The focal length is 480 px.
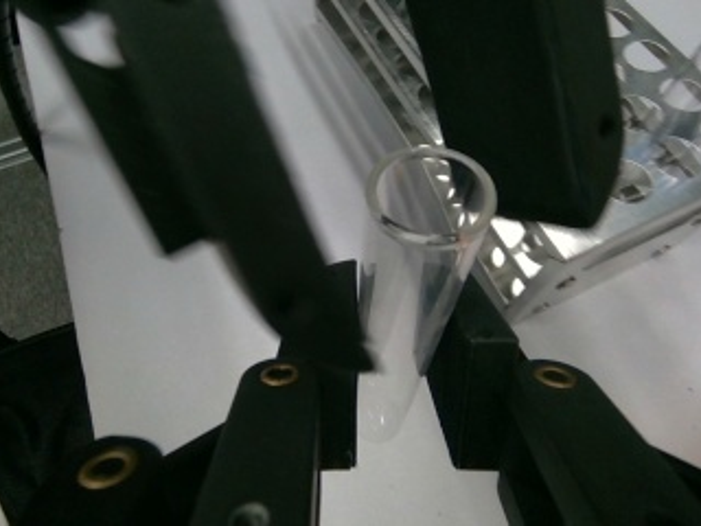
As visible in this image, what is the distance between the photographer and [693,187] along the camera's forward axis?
0.175 meters

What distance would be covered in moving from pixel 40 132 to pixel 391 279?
314 millimetres

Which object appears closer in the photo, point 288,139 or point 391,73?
point 391,73

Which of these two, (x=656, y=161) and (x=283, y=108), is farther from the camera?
(x=283, y=108)

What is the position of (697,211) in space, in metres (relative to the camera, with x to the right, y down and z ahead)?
(0.139, -0.021, 0.192)

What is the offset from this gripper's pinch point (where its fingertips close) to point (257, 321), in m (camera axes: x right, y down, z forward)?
(-0.053, 0.022, 0.124)

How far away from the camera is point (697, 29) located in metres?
0.308

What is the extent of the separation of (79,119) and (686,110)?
323 mm

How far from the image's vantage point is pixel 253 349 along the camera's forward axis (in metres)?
0.231

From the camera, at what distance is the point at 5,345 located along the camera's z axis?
18.61 inches

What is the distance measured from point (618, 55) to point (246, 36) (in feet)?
0.748

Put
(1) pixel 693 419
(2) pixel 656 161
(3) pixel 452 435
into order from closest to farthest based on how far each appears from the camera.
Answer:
(3) pixel 452 435
(2) pixel 656 161
(1) pixel 693 419

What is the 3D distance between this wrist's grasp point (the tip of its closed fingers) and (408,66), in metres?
0.149

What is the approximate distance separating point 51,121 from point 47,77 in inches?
1.53

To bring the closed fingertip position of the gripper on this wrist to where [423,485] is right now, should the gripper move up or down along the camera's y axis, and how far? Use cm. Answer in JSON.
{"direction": "down", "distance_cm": 8.9}

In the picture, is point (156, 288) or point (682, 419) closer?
point (682, 419)

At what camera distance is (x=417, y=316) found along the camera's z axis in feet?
0.226

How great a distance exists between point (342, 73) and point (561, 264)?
0.197m

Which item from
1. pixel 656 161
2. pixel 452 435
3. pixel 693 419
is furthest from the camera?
pixel 693 419

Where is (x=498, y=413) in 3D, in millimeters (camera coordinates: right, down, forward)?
(23, 24, 76)

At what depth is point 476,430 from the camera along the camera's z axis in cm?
7.7

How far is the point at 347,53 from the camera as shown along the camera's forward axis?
0.297 meters

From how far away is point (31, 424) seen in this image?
0.340m

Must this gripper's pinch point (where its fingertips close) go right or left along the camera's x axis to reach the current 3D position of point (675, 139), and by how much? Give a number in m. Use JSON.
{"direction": "right", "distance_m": 0.117}

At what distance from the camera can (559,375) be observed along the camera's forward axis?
0.070 metres

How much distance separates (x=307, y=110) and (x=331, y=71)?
0.035m

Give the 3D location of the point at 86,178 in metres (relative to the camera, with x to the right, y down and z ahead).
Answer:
(-0.156, -0.050, 0.276)
